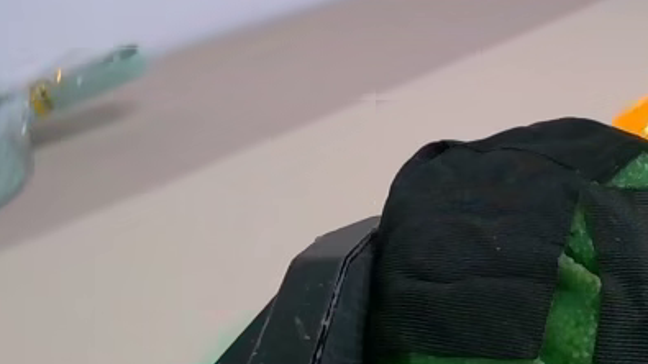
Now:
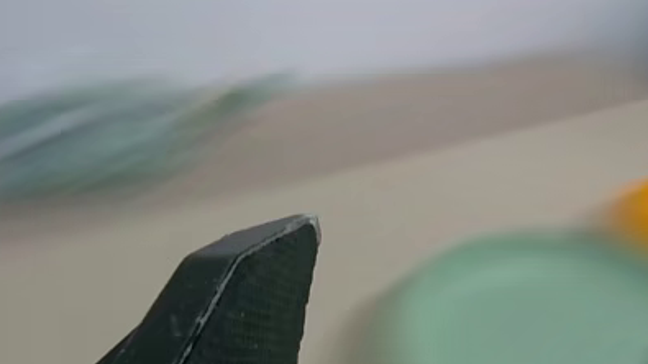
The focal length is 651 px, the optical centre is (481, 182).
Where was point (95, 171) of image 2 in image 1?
out of view
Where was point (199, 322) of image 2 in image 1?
on the gripper
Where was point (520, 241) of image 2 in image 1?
hidden
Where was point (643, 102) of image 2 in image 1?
out of view
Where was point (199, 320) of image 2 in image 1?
on the gripper
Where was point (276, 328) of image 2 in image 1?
on the gripper
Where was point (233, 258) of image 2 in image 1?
on the gripper
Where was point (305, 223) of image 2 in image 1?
on the gripper
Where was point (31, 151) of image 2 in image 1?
out of view
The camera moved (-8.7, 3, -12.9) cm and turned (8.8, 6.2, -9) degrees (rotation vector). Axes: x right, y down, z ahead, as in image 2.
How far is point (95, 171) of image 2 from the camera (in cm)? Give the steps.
Same point in image 1: out of view, so can't triangulate
Depth by eye: about 39.4 cm
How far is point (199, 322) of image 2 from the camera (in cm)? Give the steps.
Same point in image 1: it moves with the camera, so can't triangulate
Depth by eye: about 6.5 cm
